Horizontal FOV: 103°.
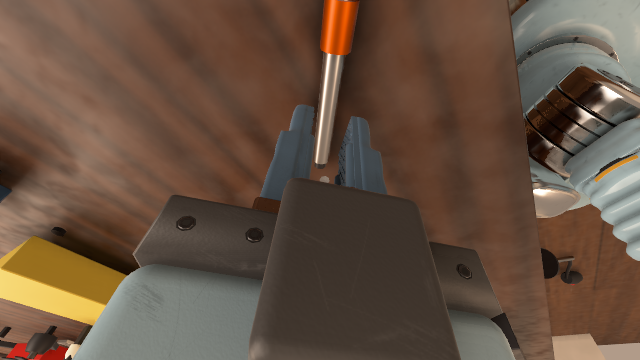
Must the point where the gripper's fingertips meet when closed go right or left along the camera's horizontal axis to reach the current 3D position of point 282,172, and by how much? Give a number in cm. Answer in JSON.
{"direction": "left", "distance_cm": 1.9}

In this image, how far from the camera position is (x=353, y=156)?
0.12m

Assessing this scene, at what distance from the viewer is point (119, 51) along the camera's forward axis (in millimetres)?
198

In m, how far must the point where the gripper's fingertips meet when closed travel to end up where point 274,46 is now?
0.09

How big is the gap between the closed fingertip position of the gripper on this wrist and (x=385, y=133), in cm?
9.7

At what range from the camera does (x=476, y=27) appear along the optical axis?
0.17 meters

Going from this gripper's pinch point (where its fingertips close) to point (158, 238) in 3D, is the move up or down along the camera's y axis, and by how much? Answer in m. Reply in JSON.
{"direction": "down", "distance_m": 0.044}

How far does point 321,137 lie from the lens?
0.22 meters

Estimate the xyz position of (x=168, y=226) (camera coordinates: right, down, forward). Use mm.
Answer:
(-38, 12, 65)

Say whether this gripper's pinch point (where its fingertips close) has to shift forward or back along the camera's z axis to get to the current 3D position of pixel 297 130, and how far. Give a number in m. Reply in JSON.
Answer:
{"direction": "back", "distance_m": 0.032}

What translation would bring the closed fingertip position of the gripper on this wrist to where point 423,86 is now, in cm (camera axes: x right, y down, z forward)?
(7.7, -4.4, 4.7)

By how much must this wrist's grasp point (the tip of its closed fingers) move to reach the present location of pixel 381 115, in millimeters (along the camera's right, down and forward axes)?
(49, -26, 67)

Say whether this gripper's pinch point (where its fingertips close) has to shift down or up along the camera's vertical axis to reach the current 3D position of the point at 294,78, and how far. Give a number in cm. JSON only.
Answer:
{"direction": "up", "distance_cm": 5.1}

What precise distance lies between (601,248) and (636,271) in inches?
19.48

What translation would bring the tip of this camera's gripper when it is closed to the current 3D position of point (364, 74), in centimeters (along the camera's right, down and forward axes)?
(3.0, -5.2, 4.3)

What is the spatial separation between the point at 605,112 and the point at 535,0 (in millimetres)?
255

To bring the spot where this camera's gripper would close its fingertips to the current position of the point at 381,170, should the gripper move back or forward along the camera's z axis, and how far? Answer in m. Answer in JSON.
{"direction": "back", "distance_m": 0.039}

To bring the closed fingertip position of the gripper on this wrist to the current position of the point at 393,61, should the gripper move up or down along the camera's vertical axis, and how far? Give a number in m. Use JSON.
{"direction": "up", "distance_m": 0.058}

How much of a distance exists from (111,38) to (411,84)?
230 mm

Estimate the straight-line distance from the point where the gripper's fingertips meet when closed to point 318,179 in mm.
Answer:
128
